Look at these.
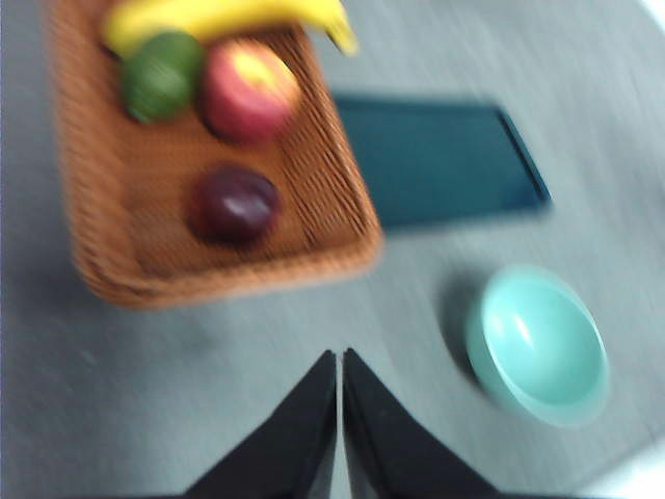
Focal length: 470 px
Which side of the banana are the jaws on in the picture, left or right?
Right.
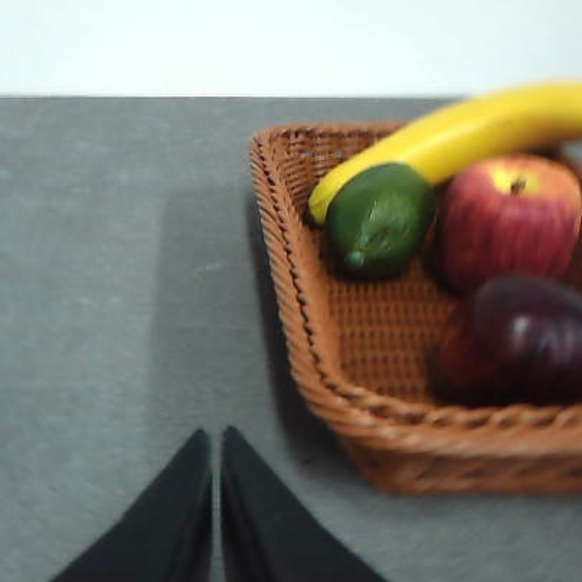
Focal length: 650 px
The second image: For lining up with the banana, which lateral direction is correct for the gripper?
Right.
